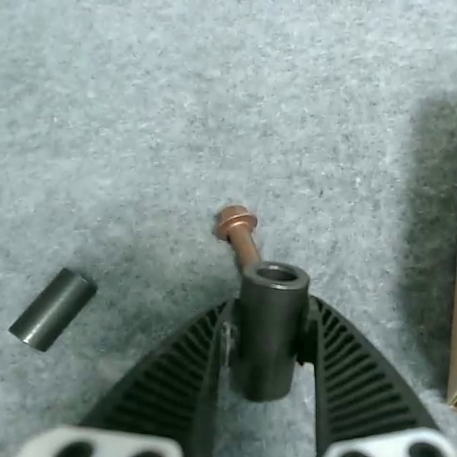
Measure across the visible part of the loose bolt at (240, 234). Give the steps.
Actual size ~ 1.7 cm
Endpoints: (228, 243), (256, 224)
Size in pixels = sqrt((256 - 228)**2 + (243 - 224)**2) = 34 px
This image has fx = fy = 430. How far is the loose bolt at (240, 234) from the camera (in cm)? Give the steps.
Depth = focal length * actual size / size in pixels = 430 * 1.7 / 34 = 21.5 cm
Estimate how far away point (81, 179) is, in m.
0.238
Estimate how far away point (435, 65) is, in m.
0.263
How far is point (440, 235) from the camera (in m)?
0.198
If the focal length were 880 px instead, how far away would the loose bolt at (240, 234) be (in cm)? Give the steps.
Depth = focal length * actual size / size in pixels = 880 * 1.7 / 34 = 44.0 cm
